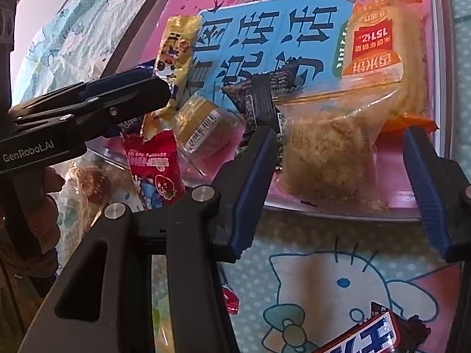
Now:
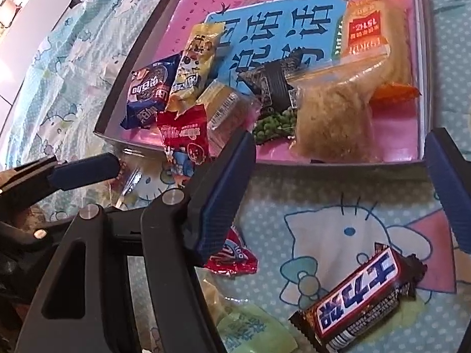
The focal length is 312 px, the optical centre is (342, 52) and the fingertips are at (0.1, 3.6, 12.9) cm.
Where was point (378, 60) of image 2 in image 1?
[387, 83]
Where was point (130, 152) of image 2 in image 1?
[111, 163]
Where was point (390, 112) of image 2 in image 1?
[399, 145]
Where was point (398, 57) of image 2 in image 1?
[412, 79]
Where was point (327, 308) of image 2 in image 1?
out of view
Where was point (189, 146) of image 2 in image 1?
[157, 178]
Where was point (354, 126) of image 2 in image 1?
[353, 168]
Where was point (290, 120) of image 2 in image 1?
[279, 148]
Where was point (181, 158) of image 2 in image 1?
[148, 191]
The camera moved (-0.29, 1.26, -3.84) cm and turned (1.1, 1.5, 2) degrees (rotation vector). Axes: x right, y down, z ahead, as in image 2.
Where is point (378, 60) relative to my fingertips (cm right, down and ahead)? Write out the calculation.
In image 1: (387, 83)
Lens distortion: small
Corrected for the turn = (387, 83) rotated by (-1.1, -1.5, -2) degrees = (380, 87)
Shift in y = 87 - 60 = 27 px
Pixels from centre = 87 - 52 = 35 px
Depth = (focal length * move down - pixels from centre * move ahead) / shift = (312 * 1.26 - 35 * (-3.84)) / 27 = (393.12 - (-134.4)) / 27 = 527.52 / 27 = 19.5 cm
Right of the camera = (x - centre x) * depth / focal length = (378 - 342) * 19.5 / 312 = 2.2 cm
Down from the camera = (y - centre y) * depth / focal length = (60 - 52) * 19.5 / 312 = 0.5 cm
From the fingertips = (right, down, depth) - fingertips = (2.2, 0.5, 19.5) - (0.1, 3.6, 12.9) = (2.1, -3.1, 6.6) cm
Between the fingers? no
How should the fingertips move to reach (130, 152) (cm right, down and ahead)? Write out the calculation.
In image 1: (111, 163)
Lens distortion: too large to triangulate
Depth ~ 23.6 cm
Right of the camera ~ -20.2 cm
Down from the camera ~ 9.5 cm
From the fingertips = (right, down, depth) - fingertips = (-20.2, 9.5, 23.6) - (0.1, 3.6, 12.9) = (-20.3, 5.9, 10.7) cm
Between the fingers? no
